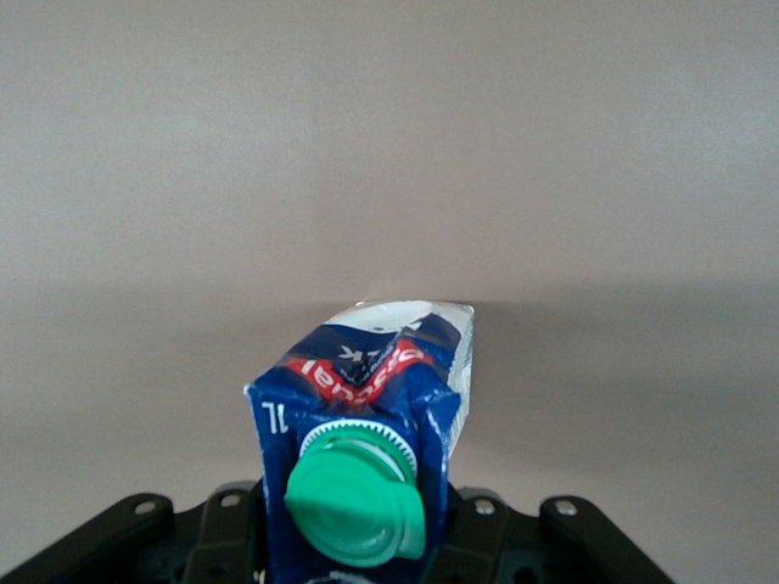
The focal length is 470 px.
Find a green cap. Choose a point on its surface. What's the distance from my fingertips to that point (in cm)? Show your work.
Where the fingertips would meet: at (361, 465), depth ≈ 16.4 cm
Green cap: at (353, 499), depth ≈ 10.0 cm
Ahead = object depth - fingertip depth = 10.0 - 16.4 = -6.4 cm
Right of the fingertips ≈ 0.3 cm
Down from the fingertips ≈ -1.6 cm
Straight-line distance = √(ahead² + right² + down²) = √((-6.4)² + 0.3² + (-1.6)²) = 6.6 cm
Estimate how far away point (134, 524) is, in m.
0.10
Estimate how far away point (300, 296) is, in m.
0.31
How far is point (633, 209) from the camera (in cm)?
27.3
